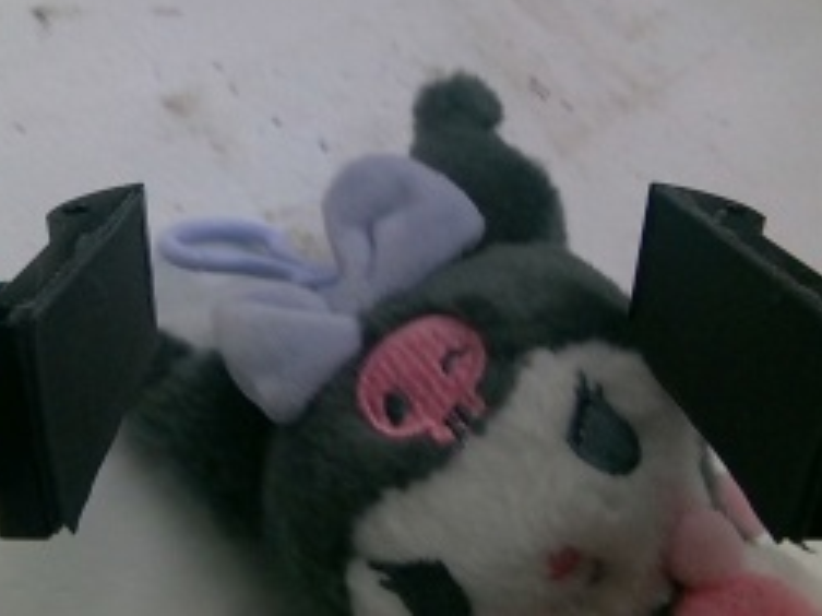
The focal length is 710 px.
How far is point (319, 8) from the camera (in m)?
0.222
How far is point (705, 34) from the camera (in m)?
0.251
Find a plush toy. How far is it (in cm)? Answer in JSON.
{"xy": [420, 427], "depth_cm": 9.2}
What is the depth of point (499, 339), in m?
0.095
